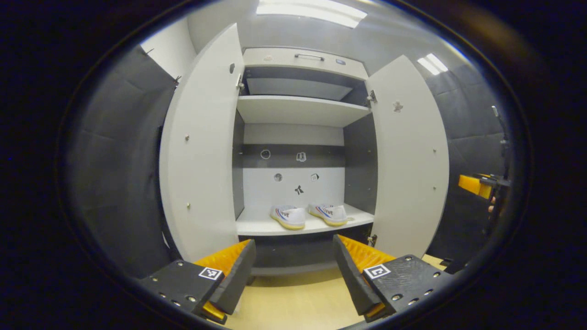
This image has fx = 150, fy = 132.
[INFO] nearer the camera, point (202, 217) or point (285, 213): point (202, 217)
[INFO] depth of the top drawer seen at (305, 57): 44 cm
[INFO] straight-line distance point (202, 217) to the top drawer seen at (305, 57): 69 cm
